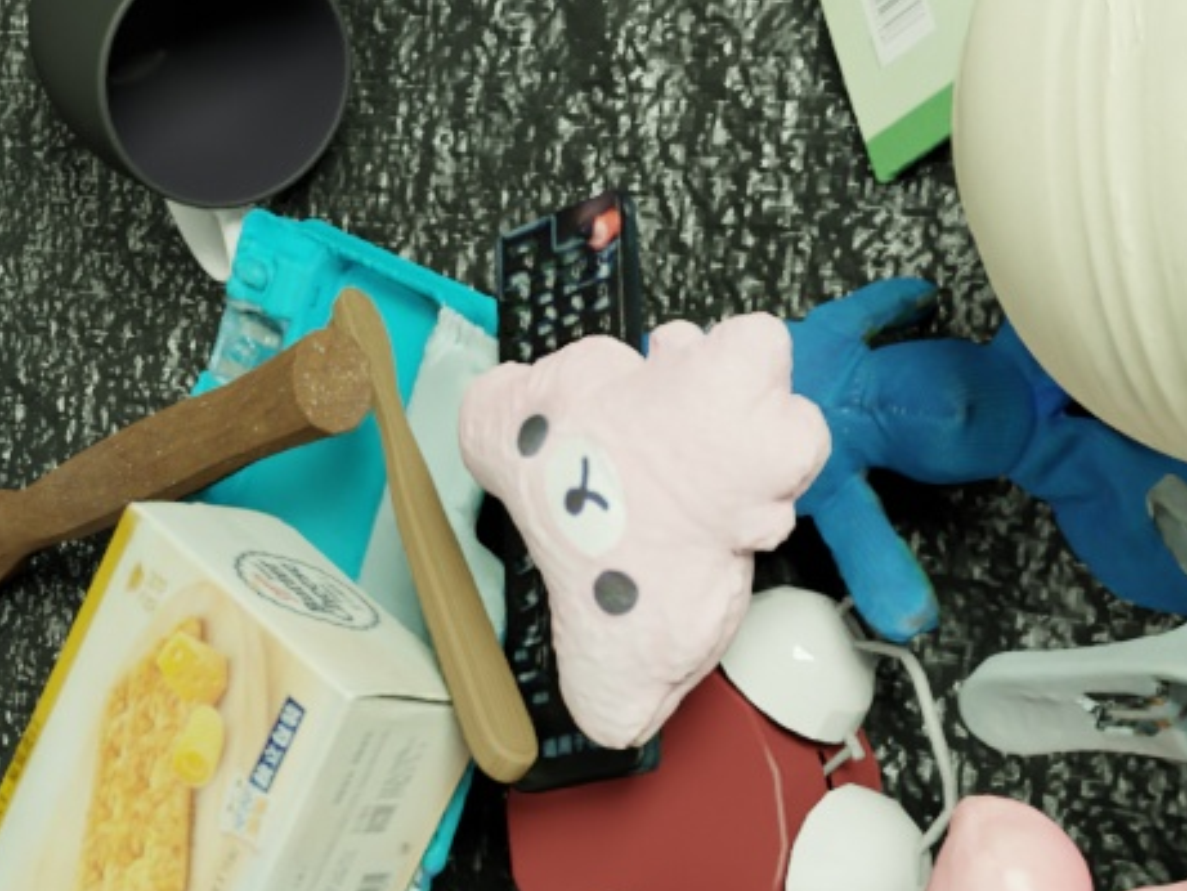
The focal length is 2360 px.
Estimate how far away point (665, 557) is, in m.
0.516
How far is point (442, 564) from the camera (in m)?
0.610
